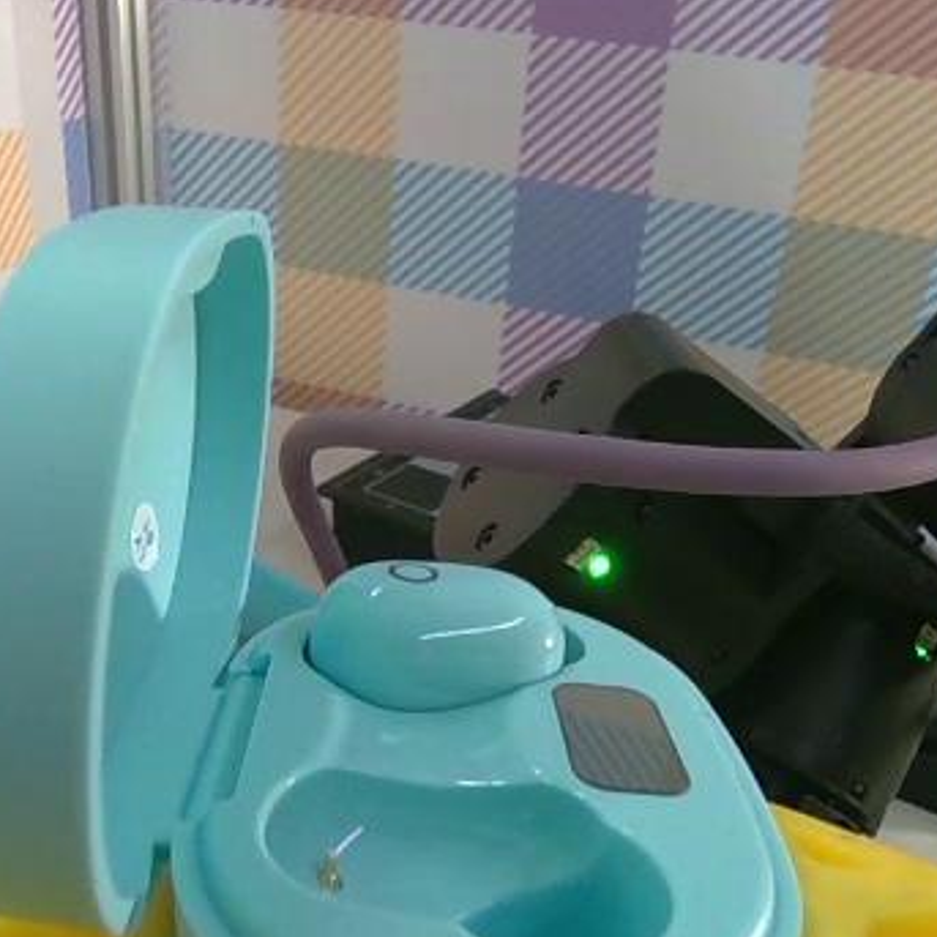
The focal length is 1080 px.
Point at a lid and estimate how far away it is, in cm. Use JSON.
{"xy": [99, 479], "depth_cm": 5.0}
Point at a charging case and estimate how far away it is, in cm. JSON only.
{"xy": [465, 840], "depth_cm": 6.8}
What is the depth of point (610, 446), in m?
0.201
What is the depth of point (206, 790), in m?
0.069
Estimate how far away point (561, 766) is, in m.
0.073
